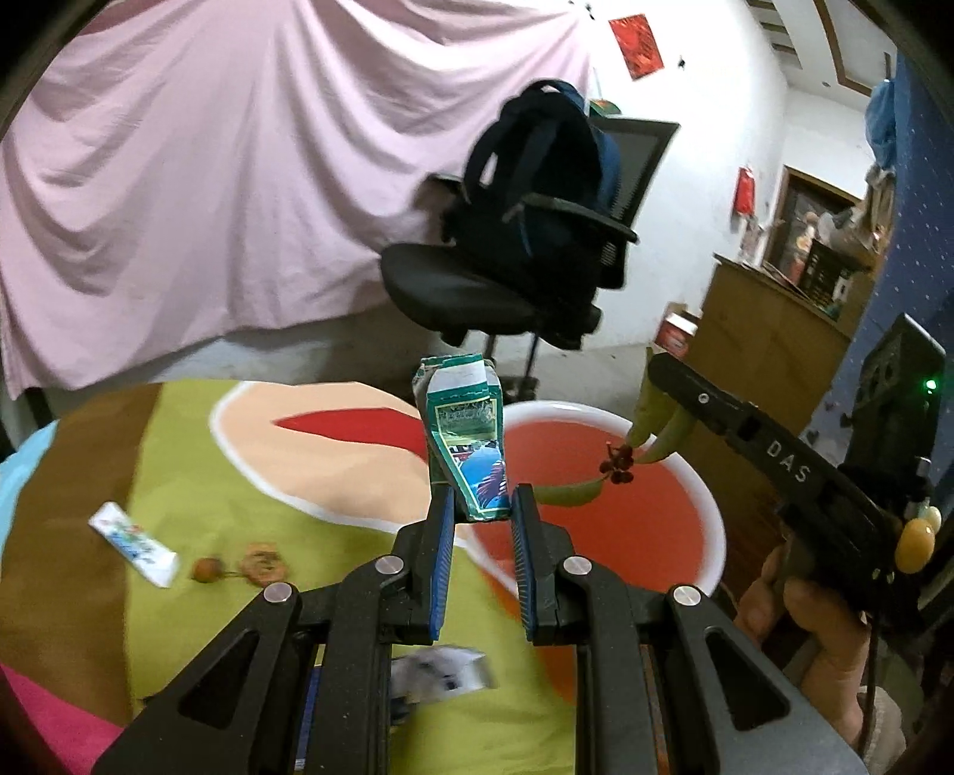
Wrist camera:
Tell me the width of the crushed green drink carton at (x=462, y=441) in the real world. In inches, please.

Somewhere near 1.0 in.

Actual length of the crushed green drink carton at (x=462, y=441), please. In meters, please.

0.060 m or so.

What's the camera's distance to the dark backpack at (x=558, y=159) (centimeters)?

It's about 55.0 cm away.

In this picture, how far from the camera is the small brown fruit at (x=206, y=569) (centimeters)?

Approximately 13.5 cm.

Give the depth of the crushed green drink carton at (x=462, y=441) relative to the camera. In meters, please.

About 0.130 m.

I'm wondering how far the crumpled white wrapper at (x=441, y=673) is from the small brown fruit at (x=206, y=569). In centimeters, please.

Around 13.2 cm, point to point.

